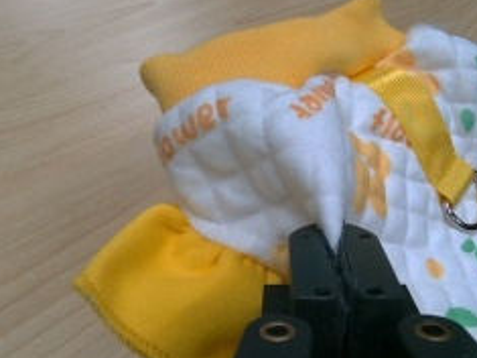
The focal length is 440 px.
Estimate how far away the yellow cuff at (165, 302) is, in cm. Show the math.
Physical size ≈ 3.4 cm
Opposite edges: (136, 348), (207, 241)
Size in pixels = √((207 − 136)² + (348 − 241)²) = 128 px
Distance from the camera = focal length × physical size / size in pixels = 440 × 3.4 / 128 = 11.7 cm
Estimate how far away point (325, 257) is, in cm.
8.9
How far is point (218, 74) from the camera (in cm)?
12.9
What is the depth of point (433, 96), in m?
0.148
